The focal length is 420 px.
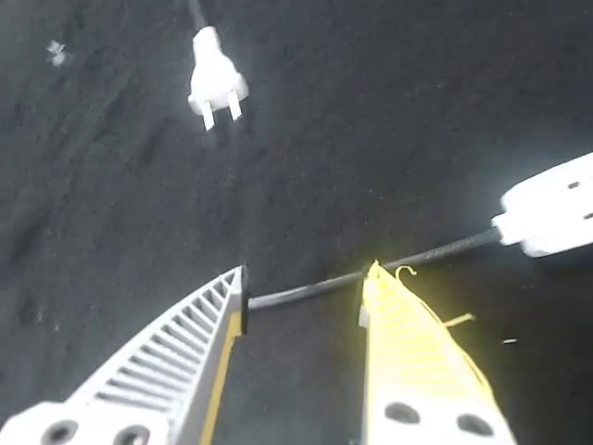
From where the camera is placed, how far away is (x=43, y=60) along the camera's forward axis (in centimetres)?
23.0

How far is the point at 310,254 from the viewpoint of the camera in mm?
178

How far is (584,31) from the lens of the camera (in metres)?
0.178

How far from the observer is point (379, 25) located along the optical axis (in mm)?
196

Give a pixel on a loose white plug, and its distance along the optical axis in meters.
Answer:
[215,85], 0.192 meters

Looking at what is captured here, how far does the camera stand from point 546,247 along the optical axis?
0.154 meters

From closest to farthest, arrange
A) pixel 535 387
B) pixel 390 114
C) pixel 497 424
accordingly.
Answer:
1. pixel 497 424
2. pixel 535 387
3. pixel 390 114

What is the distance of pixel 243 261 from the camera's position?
0.182 m

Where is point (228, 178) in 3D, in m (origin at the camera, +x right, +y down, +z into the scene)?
(-0.026, -0.017, 0.192)

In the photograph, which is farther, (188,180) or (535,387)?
(188,180)

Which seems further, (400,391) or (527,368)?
(527,368)

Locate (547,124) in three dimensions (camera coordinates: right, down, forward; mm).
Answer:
(106, -37, 172)

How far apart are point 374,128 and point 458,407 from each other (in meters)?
0.132

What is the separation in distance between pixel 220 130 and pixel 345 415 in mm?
133

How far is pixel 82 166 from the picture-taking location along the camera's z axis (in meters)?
0.208

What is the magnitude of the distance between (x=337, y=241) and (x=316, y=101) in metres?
0.065

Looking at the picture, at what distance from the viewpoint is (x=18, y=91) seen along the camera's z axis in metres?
0.228
